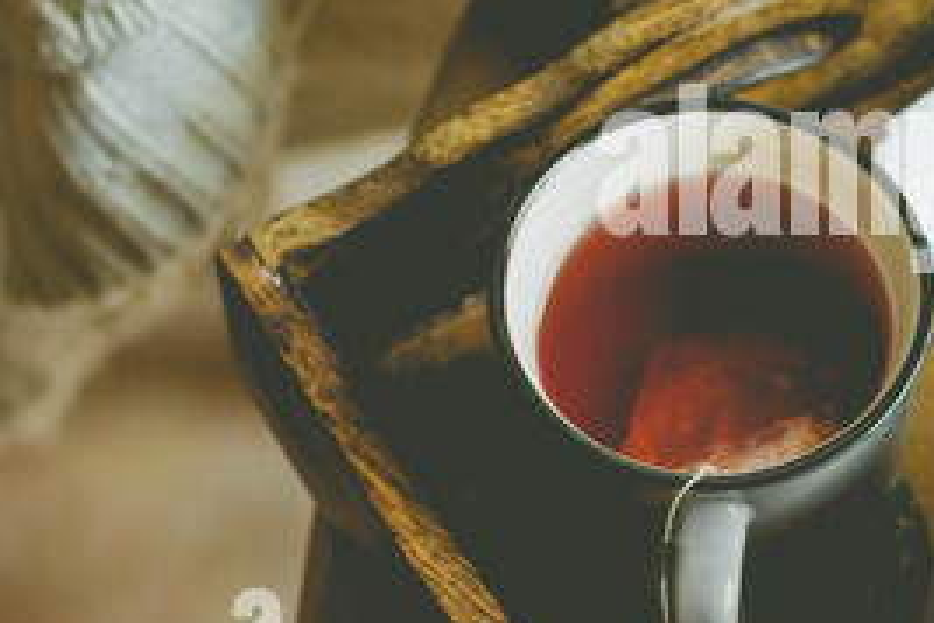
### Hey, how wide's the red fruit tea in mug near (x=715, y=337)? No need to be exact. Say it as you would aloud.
Eight centimetres

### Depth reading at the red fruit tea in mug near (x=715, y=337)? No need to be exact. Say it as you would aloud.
Fifty-two centimetres

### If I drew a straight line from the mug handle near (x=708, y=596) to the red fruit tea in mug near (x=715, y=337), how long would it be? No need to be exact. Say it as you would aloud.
Nine centimetres

